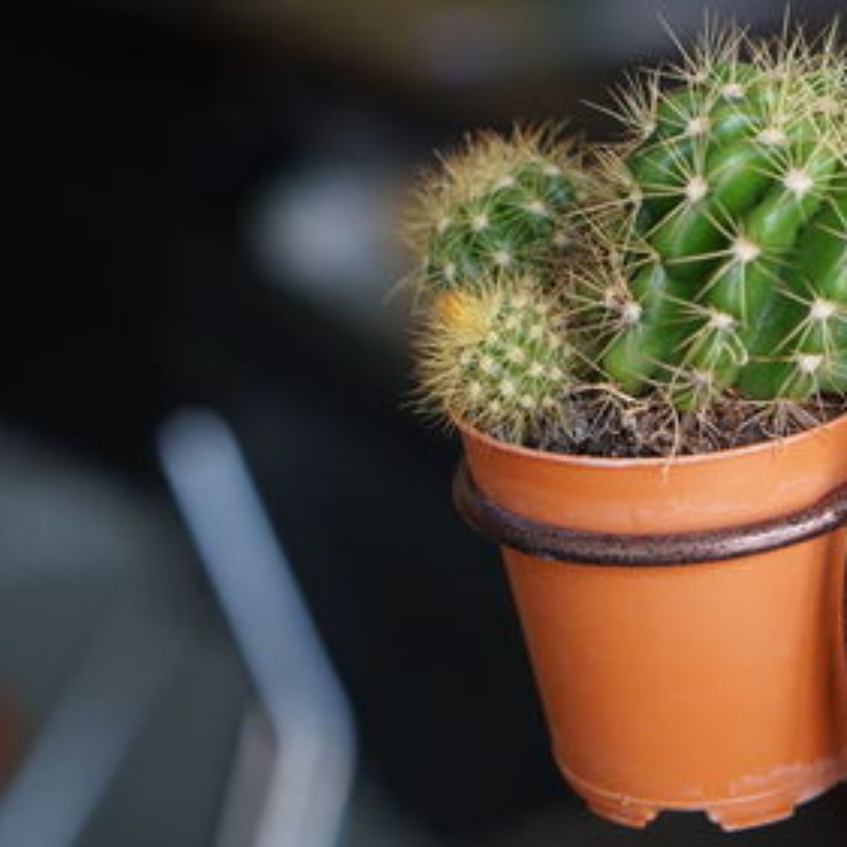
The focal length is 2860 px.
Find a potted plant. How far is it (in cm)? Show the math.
Pixel: (694, 396)
Edge pixels: (640, 824), (730, 28)
Apparent span = sqrt((730 - 640)^2 + (824 - 28)^2) = 801 px
Physical span ≈ 10.5 cm
Depth = focal length * physical span / apparent span = 2860 * 10.5 / 801 = 37.5 cm
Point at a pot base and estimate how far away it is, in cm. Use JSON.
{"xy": [724, 806], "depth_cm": 39.8}
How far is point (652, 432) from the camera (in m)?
0.378
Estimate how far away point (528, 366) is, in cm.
37.6
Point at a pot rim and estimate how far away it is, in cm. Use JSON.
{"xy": [667, 459], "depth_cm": 37.0}
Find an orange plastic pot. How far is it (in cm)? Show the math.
Pixel: (691, 628)
Edge pixels: (658, 459), (730, 827)
Apparent span = sqrt((730 - 658)^2 + (827 - 459)^2) = 375 px
Physical span ≈ 5.1 cm
Depth = focal length * physical span / apparent span = 2860 * 5.1 / 375 = 38.9 cm
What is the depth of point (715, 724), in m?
0.394
